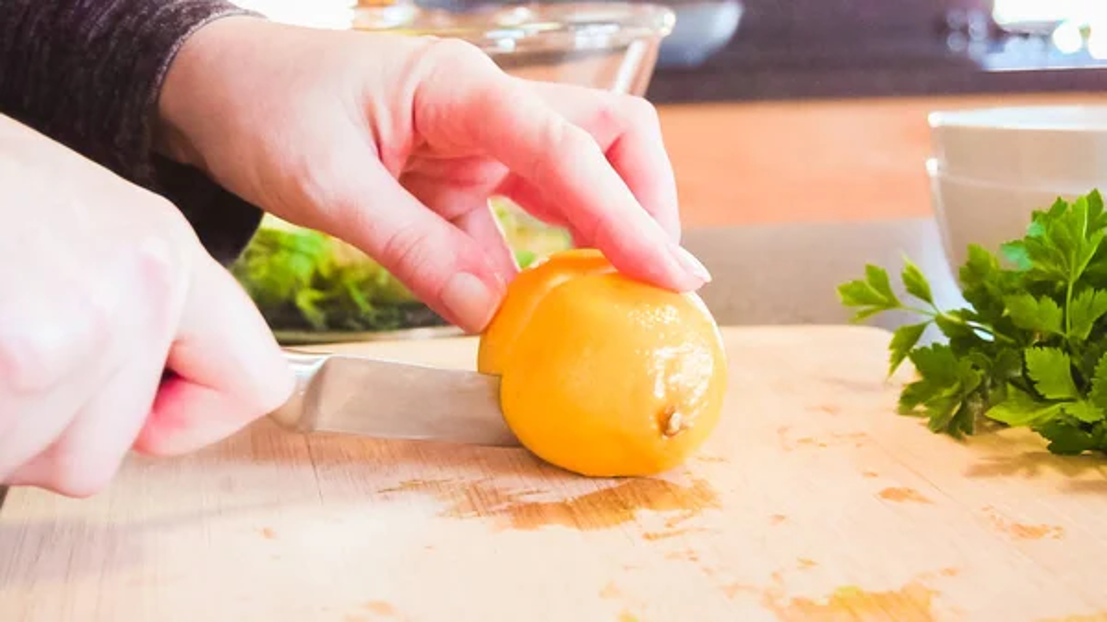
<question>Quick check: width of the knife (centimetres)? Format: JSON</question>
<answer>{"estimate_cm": 2.5}</answer>
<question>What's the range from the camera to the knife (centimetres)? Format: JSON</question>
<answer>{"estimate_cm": 56.8}</answer>
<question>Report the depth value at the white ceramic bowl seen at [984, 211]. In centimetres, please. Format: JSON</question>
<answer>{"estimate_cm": 72.8}</answer>
